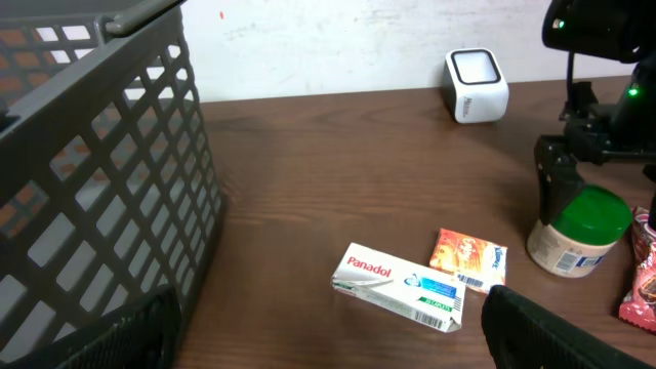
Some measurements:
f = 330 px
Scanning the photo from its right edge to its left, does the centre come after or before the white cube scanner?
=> After.
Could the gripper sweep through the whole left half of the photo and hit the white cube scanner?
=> No.
